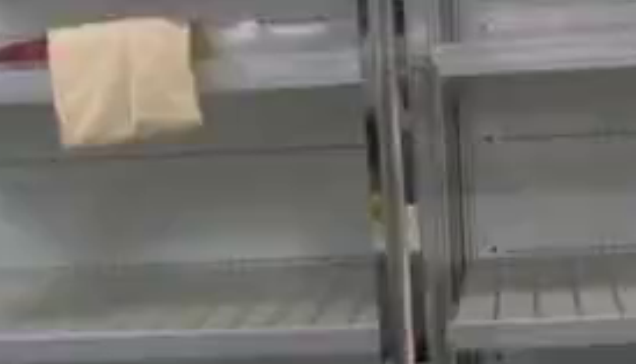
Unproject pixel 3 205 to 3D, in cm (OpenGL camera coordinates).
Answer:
(-57.1, -4.9, -159.1)

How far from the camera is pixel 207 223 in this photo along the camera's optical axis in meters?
1.499

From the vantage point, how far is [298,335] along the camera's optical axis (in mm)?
1078

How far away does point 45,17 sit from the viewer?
156.7 cm

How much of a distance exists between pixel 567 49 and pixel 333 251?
0.647 metres

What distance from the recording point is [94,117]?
1.110 meters

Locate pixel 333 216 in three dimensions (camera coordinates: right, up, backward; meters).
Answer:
(0.032, -0.065, -1.440)

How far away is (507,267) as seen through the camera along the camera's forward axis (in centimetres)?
128.3

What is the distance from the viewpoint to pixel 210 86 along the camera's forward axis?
1.091 metres

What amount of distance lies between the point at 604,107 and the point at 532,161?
156 mm

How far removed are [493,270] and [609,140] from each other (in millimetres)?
307

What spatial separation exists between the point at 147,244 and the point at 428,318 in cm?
74.2

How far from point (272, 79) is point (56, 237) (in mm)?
705

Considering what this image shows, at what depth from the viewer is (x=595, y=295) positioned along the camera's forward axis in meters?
1.073

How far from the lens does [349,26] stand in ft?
3.589

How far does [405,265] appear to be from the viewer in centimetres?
92.3

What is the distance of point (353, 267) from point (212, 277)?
0.253 metres

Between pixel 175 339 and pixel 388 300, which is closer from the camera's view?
pixel 388 300

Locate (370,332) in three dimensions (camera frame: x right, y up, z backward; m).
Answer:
(0.072, -0.204, -1.042)
